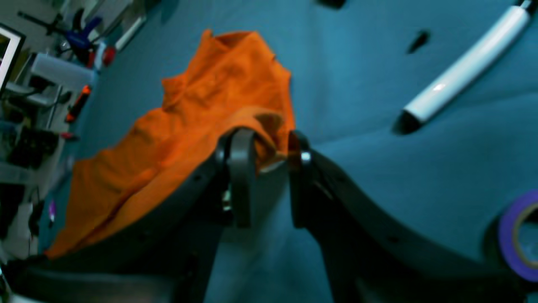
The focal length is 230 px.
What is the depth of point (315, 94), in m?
0.225
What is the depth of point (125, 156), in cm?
41.4
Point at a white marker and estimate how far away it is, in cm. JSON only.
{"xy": [466, 67], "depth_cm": 15.1}
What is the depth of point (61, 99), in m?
0.767
